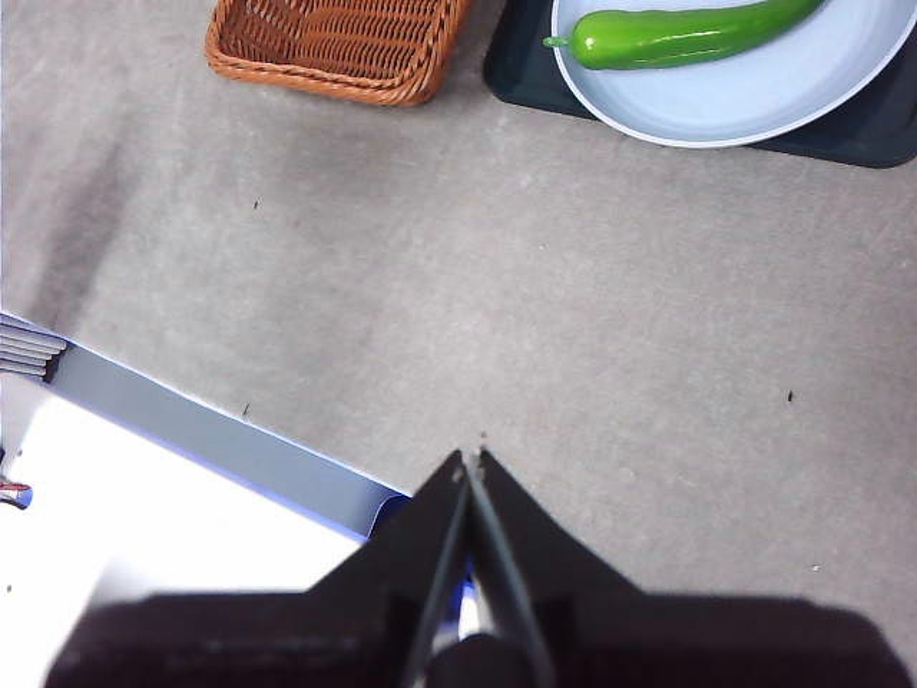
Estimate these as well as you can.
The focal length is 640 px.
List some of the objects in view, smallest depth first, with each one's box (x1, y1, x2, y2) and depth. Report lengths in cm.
black tray: [484, 0, 917, 168]; 34.6 cm
white plate: [552, 0, 917, 148]; 36.5 cm
green chili pepper: [543, 0, 824, 69]; 37.1 cm
brown wicker basket: [205, 0, 470, 105]; 46.9 cm

